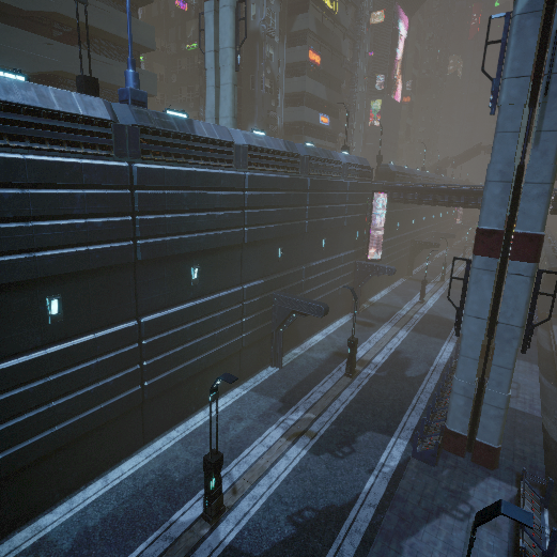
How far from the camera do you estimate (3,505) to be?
39.1ft

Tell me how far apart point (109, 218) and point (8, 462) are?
8.11 m

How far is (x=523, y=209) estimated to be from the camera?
38.6 ft

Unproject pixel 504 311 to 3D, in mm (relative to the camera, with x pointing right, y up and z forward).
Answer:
(8848, -1267, 12877)

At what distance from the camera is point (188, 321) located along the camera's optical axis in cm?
1622

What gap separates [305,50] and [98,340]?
35043mm

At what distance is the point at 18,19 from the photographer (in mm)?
19074

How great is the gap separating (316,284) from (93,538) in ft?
58.6

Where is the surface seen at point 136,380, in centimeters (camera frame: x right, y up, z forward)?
(-567, -403, 1456)

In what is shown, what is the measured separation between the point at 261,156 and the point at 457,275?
127 ft

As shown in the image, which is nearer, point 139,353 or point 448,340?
point 139,353

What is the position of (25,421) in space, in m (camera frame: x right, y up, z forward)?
(-7.86, -4.42, 11.62)

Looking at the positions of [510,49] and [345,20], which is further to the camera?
[345,20]

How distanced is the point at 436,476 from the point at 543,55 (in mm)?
16539

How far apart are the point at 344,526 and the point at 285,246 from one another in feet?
46.6

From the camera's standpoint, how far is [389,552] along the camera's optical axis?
37.7 feet

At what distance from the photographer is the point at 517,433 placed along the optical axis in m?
16.7

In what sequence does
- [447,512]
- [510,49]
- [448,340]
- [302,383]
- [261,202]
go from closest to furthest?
[510,49], [447,512], [261,202], [302,383], [448,340]

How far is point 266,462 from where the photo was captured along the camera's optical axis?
15.0 m

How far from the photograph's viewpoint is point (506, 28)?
11.1 metres

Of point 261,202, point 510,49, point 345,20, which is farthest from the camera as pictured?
point 345,20

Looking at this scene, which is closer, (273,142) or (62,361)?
(62,361)

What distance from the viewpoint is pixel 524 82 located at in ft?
35.9
